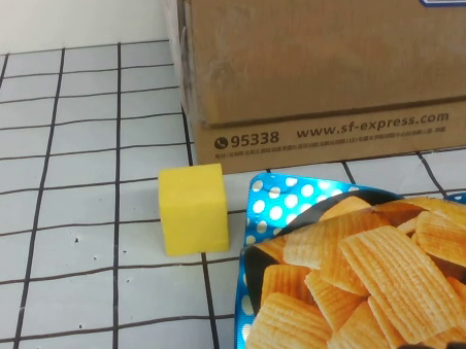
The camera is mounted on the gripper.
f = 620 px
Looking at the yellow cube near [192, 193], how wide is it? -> Roughly 3.5 cm.
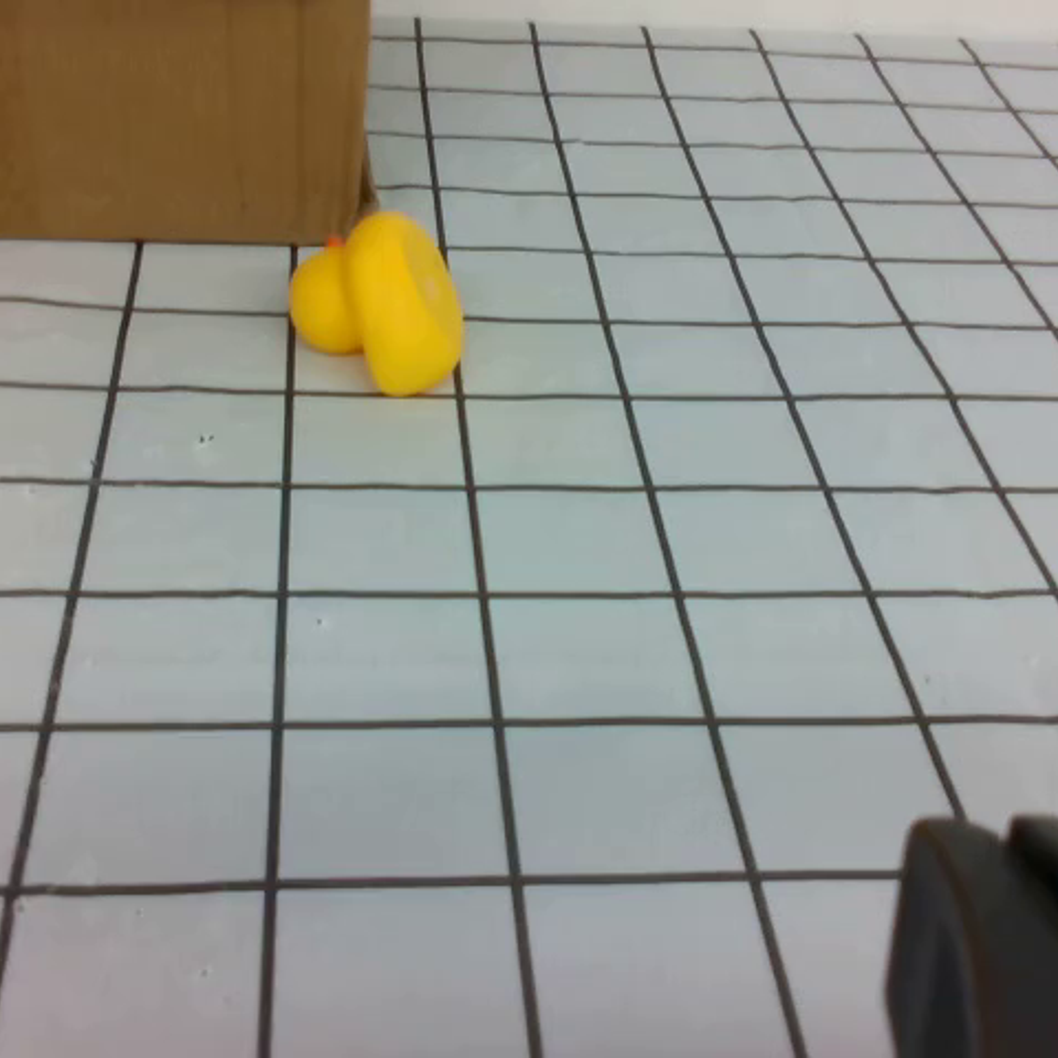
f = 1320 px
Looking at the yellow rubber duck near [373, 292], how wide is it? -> Roughly 4.9 cm.
